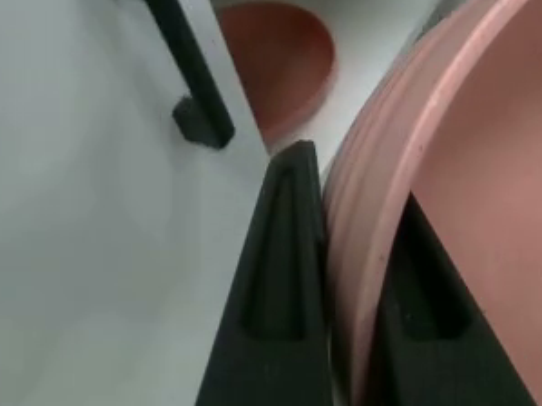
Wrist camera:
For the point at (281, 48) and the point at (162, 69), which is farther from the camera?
Of the point at (281, 48) and the point at (162, 69), the one farther from the camera is the point at (281, 48).
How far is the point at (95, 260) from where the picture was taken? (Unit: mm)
The distance between the lens and the point at (95, 260) is 211mm.
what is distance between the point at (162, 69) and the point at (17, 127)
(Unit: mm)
The distance from the point at (162, 69) to the point at (17, 127) is 58mm.
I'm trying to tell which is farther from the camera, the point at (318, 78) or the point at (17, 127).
Of the point at (318, 78) and the point at (17, 127), the one sitting further away is the point at (318, 78).
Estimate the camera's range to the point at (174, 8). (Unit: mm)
From the look of it, the point at (174, 8) is 189mm from the camera.
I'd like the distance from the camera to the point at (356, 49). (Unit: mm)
The point at (356, 49) is at a depth of 498mm.
